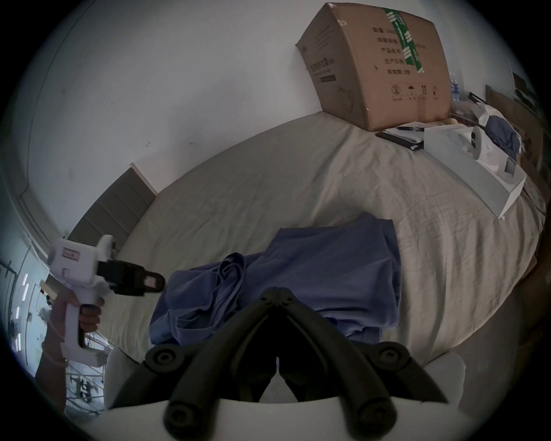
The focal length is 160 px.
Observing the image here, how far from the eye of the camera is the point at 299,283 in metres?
0.19

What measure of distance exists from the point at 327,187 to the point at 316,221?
0.09 meters

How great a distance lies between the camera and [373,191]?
0.28 meters

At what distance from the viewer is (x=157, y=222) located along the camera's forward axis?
0.64m

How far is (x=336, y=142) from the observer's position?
0.47 m

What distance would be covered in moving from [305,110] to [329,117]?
0.27 m

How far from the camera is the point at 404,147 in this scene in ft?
1.07

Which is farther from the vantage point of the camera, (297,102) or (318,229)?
(297,102)

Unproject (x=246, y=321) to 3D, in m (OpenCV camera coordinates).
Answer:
(-0.014, 0.048, 0.067)

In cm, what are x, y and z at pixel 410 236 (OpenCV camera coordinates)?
(20.1, 2.3, 18.8)

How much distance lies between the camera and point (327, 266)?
0.18 m

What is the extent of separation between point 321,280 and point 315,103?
1104 millimetres

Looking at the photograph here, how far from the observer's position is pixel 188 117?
0.86 metres

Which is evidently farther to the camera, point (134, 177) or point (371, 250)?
point (134, 177)

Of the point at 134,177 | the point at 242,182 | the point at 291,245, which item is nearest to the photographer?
the point at 291,245

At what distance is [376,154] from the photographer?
0.35 m

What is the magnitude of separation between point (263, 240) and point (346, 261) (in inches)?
6.49

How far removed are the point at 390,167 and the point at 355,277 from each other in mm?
290

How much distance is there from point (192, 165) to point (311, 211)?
113.7 centimetres

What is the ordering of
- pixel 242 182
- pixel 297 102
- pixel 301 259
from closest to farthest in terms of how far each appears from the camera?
pixel 301 259 → pixel 242 182 → pixel 297 102

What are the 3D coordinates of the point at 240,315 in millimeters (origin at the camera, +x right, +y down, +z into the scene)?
(-18, 48, 73)

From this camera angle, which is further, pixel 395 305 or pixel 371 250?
pixel 371 250

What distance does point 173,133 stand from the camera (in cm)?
91.8
